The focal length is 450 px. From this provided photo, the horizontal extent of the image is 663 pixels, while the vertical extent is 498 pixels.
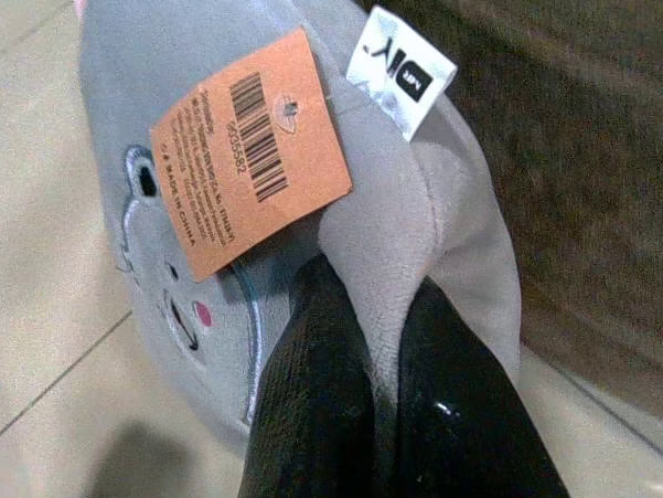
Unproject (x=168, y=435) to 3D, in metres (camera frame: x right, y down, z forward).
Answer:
(-0.155, 0.177, 0.421)

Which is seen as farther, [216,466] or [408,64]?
[216,466]

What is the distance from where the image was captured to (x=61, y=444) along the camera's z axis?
1.419 ft

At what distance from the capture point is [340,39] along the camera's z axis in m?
0.090

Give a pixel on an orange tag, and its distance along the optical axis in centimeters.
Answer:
[249,148], 8.9 centimeters

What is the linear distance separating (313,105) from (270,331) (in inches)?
2.19

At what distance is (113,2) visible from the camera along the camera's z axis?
0.423 feet

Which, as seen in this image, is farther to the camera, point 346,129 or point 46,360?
point 46,360

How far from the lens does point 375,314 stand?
70 mm

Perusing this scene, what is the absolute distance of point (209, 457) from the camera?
16.10 inches

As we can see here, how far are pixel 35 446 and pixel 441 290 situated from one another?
509mm

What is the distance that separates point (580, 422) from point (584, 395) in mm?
22

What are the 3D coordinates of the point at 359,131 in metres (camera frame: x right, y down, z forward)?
(0.005, -0.022, 0.084)

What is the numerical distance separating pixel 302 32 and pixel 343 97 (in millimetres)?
17

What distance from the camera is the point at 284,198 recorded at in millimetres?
84

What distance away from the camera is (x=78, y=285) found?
494 mm

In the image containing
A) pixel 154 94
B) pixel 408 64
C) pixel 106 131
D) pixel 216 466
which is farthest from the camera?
pixel 216 466

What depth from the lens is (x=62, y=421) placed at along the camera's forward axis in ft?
1.445
